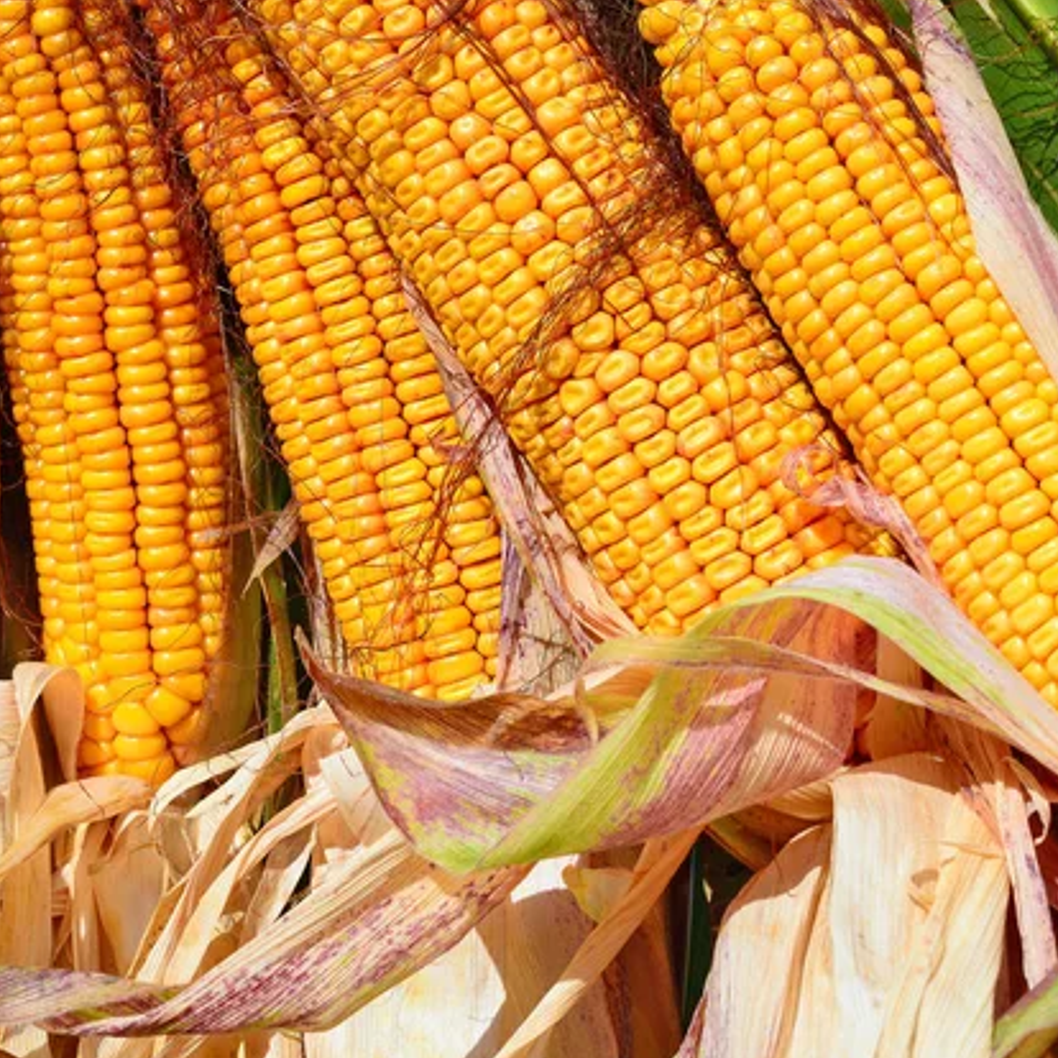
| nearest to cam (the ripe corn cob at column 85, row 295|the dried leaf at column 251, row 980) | The dried leaf |
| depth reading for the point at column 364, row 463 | 55.0 cm |
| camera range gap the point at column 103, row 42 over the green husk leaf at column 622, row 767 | 11.7 cm |
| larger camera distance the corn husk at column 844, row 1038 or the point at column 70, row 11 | The point at column 70, row 11 |
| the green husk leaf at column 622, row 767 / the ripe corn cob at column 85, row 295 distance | 18.5 cm |
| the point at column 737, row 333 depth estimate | 51.4 cm |
